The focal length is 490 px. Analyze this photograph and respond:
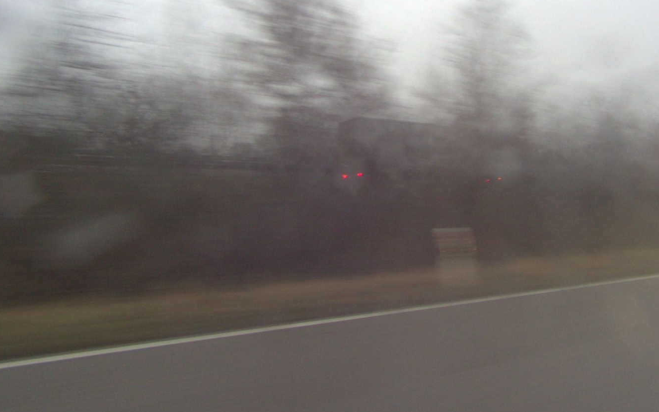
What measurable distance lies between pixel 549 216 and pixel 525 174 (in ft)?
4.55

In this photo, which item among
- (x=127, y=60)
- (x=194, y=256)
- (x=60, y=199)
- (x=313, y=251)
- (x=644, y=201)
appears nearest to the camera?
(x=60, y=199)

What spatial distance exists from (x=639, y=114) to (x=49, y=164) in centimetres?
1783

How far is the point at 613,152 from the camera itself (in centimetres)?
1574

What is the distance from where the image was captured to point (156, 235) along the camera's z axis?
9.72 meters

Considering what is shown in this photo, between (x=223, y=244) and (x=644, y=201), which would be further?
(x=644, y=201)

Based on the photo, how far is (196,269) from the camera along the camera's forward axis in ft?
31.0

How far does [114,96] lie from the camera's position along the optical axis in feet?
37.6

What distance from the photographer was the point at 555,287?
767 cm

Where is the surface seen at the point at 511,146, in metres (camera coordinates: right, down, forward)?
(5.32, -1.65, 13.92)

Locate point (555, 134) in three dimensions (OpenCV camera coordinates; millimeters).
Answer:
(7132, -2163, 14942)

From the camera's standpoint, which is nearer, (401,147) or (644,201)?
(401,147)

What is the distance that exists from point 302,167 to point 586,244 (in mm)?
9562

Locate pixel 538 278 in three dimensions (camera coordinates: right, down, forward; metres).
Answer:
(3.53, 1.18, 8.12)

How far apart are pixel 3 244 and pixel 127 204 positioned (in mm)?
2096

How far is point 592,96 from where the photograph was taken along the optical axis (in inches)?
655

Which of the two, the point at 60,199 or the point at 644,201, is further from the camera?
the point at 644,201

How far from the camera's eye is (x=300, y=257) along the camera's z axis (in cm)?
1067

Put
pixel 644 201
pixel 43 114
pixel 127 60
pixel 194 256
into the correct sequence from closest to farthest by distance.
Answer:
pixel 194 256 < pixel 43 114 < pixel 127 60 < pixel 644 201

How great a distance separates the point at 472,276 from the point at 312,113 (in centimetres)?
504

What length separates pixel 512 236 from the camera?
45.3 feet

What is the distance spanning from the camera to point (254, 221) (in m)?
10.3

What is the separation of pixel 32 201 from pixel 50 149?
7.28 feet
